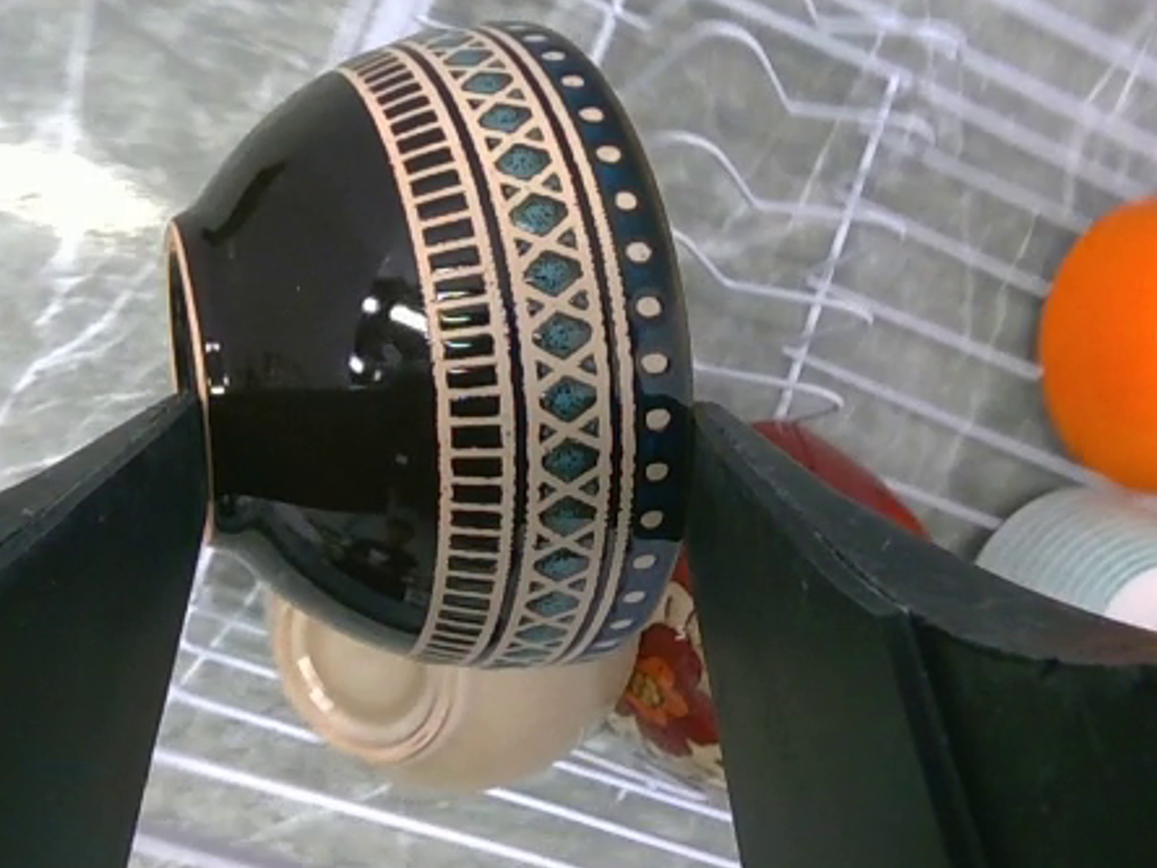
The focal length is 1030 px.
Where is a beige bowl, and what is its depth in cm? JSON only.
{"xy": [439, 728], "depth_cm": 25.1}
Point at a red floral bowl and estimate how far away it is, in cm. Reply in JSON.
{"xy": [663, 710], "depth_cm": 28.7}
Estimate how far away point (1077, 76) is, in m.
0.417
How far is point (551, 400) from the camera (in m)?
0.132
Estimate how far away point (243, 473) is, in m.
0.144
